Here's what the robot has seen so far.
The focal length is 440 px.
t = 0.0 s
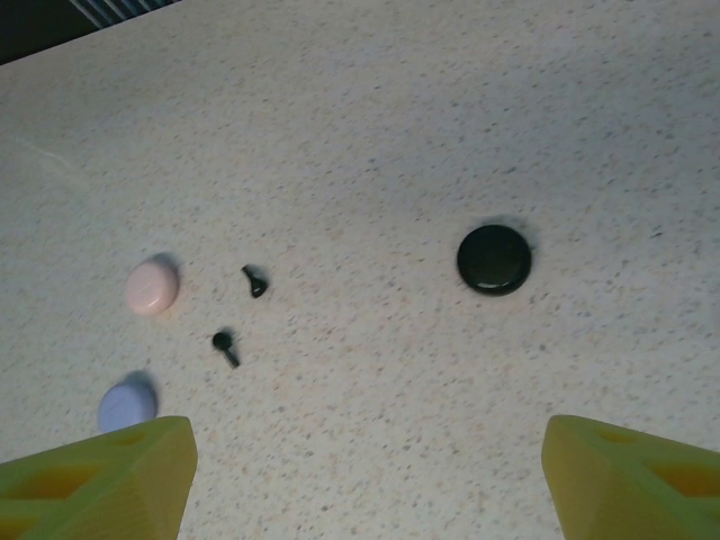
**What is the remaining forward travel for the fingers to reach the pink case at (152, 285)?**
Approximately 262 millimetres.

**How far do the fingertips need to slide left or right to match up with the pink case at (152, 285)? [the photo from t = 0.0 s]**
Left by 181 millimetres.

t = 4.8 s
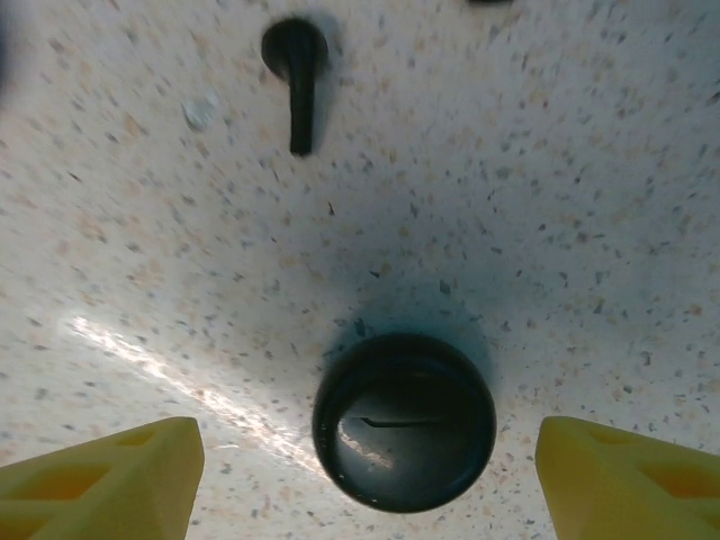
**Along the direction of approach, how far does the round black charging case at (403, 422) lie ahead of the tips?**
Approximately 16 millimetres.

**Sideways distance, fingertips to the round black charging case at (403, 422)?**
Right by 9 millimetres.

